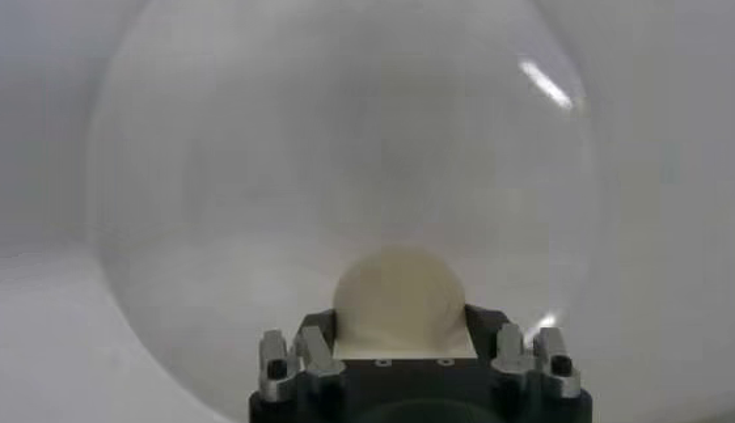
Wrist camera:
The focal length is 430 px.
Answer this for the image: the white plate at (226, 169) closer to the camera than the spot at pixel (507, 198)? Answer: Yes.
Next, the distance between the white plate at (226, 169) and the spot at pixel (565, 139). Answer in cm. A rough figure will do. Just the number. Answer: 22
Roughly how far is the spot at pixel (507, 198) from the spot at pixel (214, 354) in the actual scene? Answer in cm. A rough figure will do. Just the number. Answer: 22
